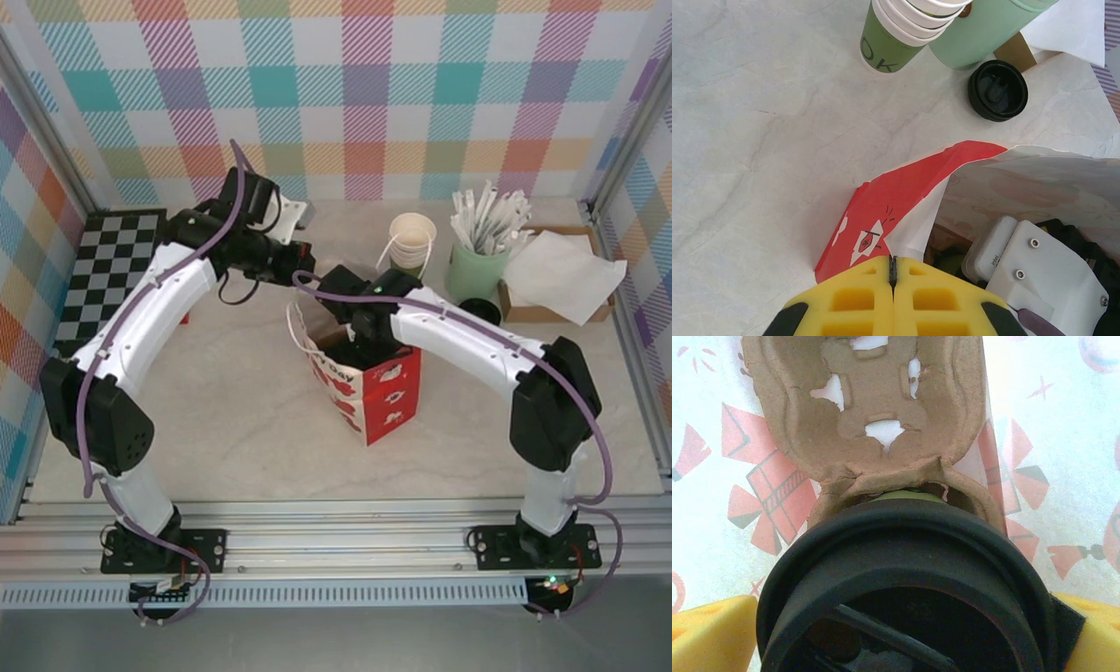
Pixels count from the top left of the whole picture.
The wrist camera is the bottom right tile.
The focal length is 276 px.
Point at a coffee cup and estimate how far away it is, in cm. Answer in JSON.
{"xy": [903, 553], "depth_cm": 6.7}
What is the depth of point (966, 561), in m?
0.071
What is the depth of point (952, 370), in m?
0.129
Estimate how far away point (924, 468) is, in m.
0.126
